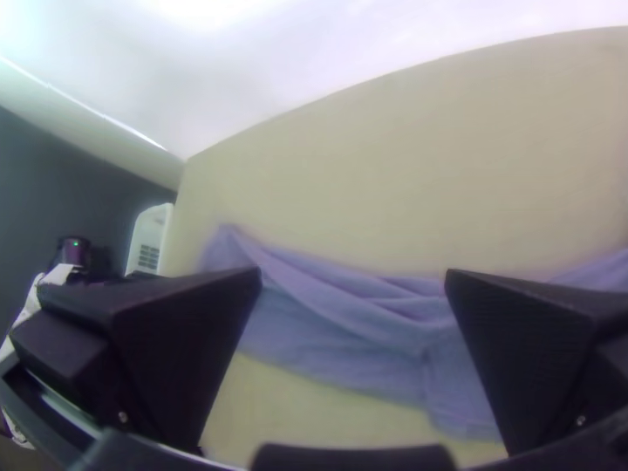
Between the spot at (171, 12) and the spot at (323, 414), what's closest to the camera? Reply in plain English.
Pretty sure it's the spot at (323, 414).
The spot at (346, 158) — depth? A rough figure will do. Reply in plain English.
Around 0.38 m.
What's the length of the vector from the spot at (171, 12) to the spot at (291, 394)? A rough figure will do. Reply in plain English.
Just about 0.66 m.
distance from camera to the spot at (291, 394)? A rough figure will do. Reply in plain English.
It's roughly 0.34 m from the lens.
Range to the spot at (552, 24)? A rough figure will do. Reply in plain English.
Approximately 0.27 m.
